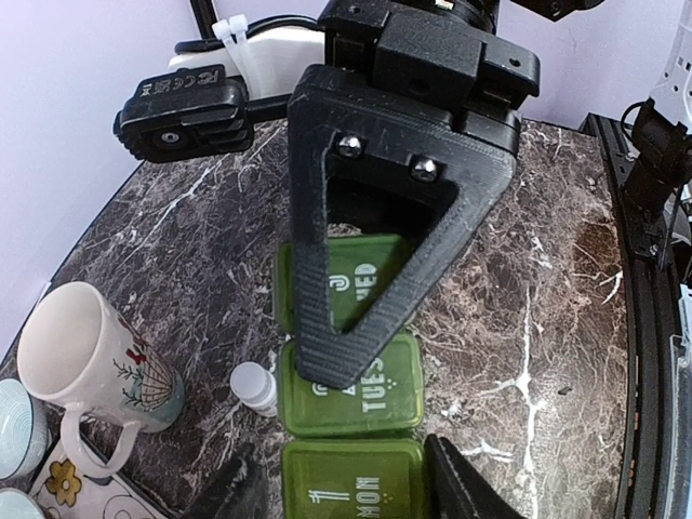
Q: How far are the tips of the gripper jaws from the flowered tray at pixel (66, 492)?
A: around 35.6 centimeters
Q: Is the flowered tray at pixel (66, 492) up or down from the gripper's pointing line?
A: down
